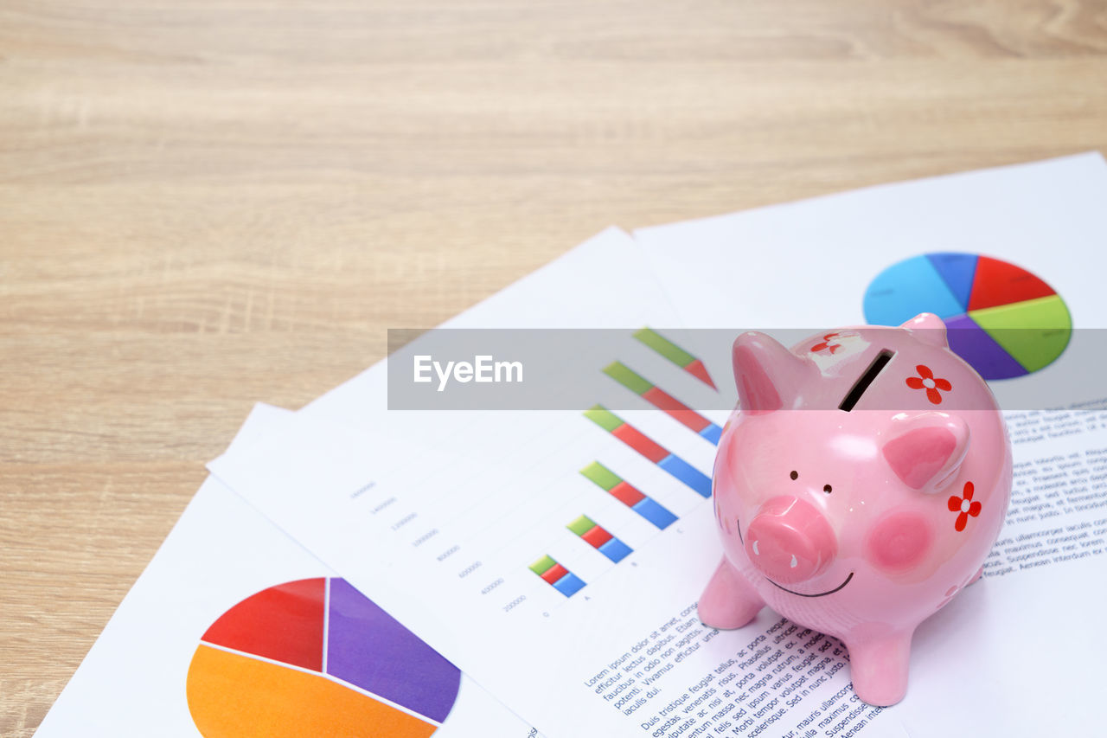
Roughly how far is pixel column 1076, row 361 from the pink piggy bank @ column 856, row 489 in the actual scene? Reply in plain English.

Around 16.8cm, point to point.

Depth estimate for the pink piggy bank @ column 856, row 489, please. Reply in plain English.

The camera is 45.1cm from the pink piggy bank @ column 856, row 489.

Is pixel column 1017, row 404 less than 110cm away from where the picture was taken?

yes

From the camera, how far is pixel column 387, row 350? Reply in plain English.

It's roughly 58.8cm from the lens.

